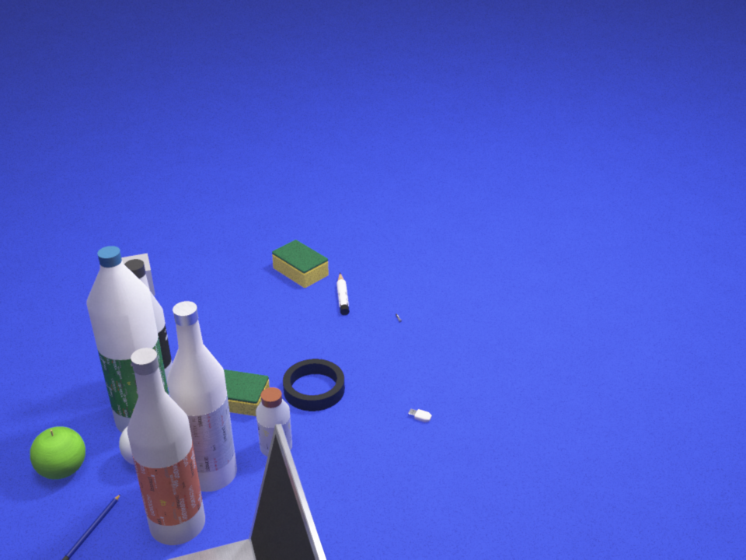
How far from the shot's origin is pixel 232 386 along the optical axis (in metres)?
1.385

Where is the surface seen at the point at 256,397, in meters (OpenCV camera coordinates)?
(-0.182, 0.182, 1.365)

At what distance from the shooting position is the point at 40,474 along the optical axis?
4.091 feet

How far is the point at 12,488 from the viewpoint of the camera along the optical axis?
1.260 m

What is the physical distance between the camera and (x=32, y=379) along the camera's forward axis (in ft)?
4.755

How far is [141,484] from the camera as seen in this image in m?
1.129

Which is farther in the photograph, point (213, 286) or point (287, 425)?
point (213, 286)

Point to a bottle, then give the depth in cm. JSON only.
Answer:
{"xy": [271, 416], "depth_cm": 126.4}

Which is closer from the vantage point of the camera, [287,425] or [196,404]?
[196,404]

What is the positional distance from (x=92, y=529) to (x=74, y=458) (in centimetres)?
11.0

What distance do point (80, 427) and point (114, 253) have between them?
1.076ft

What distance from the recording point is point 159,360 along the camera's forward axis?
4.277 ft

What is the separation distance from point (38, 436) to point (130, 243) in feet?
1.991

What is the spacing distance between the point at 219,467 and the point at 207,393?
0.143m

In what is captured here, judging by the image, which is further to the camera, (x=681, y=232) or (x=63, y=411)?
(x=681, y=232)

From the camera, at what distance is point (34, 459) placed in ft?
4.063

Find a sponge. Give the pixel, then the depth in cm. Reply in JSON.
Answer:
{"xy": [300, 263], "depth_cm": 165.4}

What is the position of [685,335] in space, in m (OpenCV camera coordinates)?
(0.550, 0.098, 1.539)

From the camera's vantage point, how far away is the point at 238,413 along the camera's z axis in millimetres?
1380
